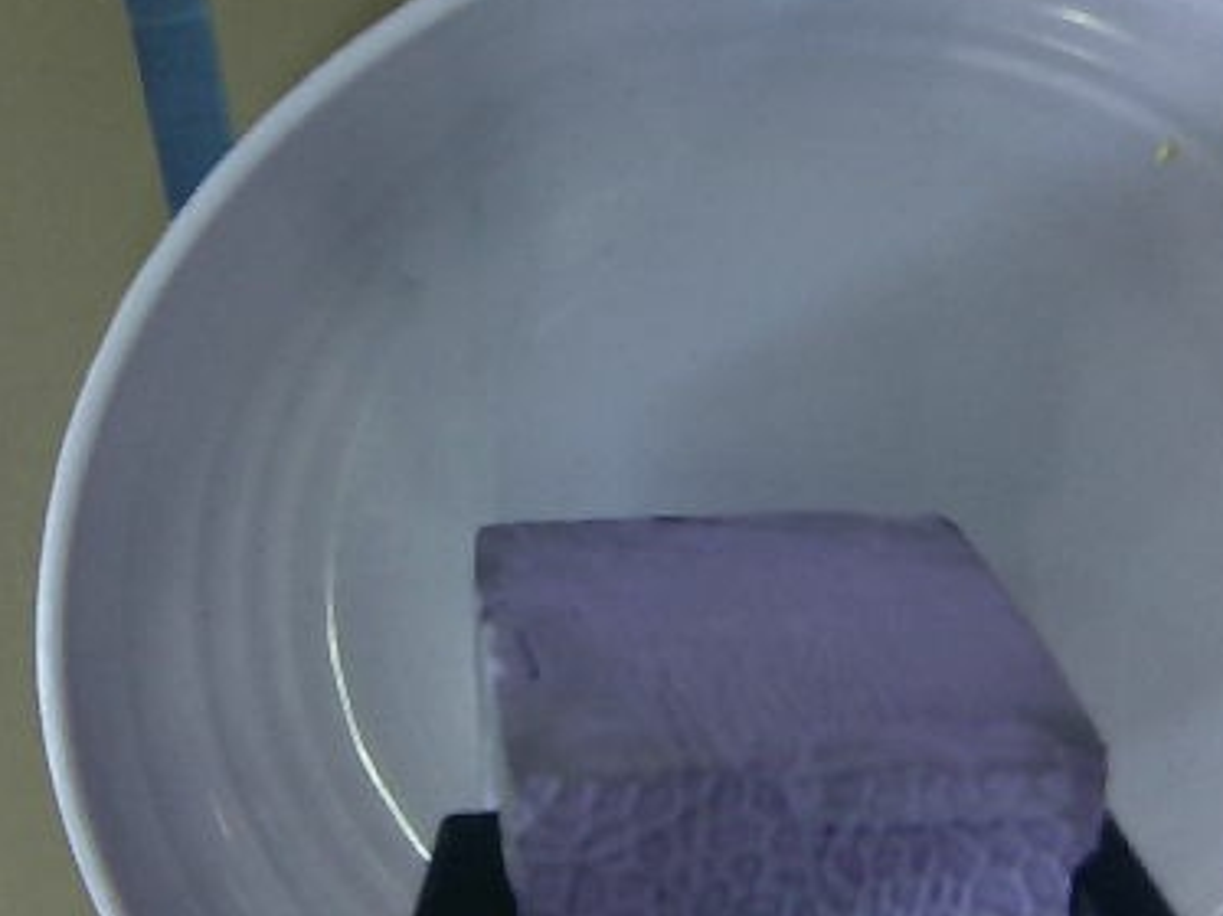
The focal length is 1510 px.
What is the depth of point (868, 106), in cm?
18.7
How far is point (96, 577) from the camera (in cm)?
18.3
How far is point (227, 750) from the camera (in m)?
0.20
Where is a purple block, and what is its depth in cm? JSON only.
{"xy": [799, 816], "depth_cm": 13.0}
